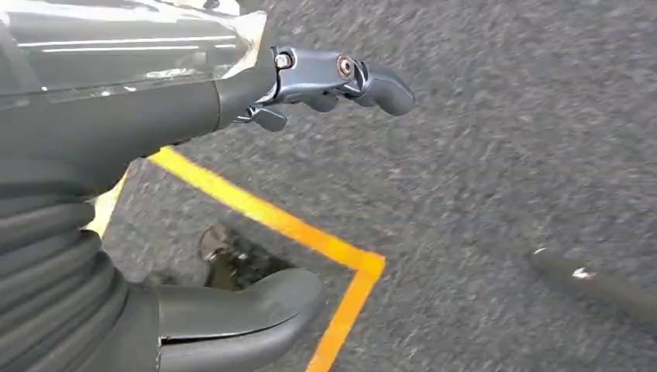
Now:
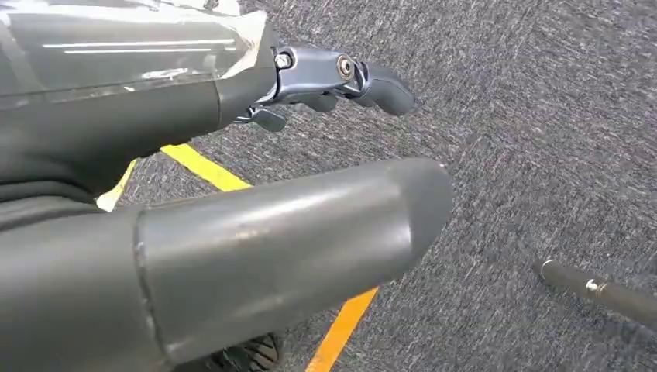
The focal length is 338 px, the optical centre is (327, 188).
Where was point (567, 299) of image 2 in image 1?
[562, 285]
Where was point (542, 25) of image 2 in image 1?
[526, 10]
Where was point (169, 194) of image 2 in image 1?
[162, 203]
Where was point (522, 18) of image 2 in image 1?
[506, 4]
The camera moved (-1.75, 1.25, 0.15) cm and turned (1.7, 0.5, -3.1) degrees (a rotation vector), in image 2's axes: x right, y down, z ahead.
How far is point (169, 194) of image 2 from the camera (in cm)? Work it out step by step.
Match in image 1: (162, 203)
Lens distortion: small
With the camera's turn undone = (162, 203) rotated by (-1.7, -0.5, 3.1) degrees = (157, 204)
Shift in x = 157 - 169 = -12 px
Pixels from centre = 157 - 327 = -170 px
Depth = (focal length * move right - pixels from centre * move ahead) / shift = (338 * (-1.75) - (-170) * 0.15) / (-12) = (-591.5 - (-25.5)) / (-12) = -566 / (-12) = 47.2 cm
